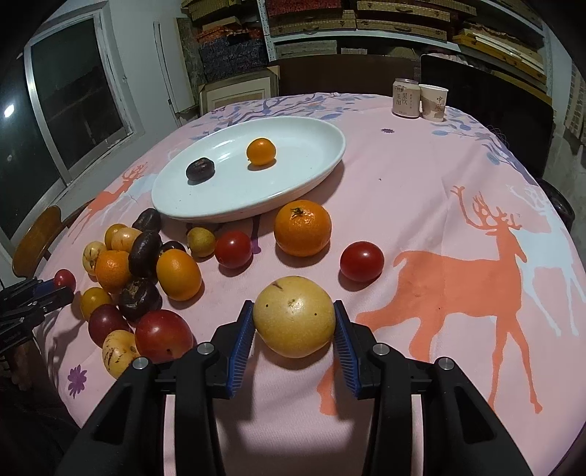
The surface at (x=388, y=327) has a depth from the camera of 13.1 centimeters.
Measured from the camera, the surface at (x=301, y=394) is 10.9 centimeters away.
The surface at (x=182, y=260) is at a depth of 15.4 centimeters.
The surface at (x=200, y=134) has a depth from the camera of 47.4 centimeters.
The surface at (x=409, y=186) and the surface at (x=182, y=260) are 23.6 centimeters apart.
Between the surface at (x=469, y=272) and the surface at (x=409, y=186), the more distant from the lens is the surface at (x=409, y=186).
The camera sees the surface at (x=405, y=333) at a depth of 12.6 centimeters.
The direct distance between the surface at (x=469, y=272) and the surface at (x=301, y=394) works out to 15.6 centimeters.
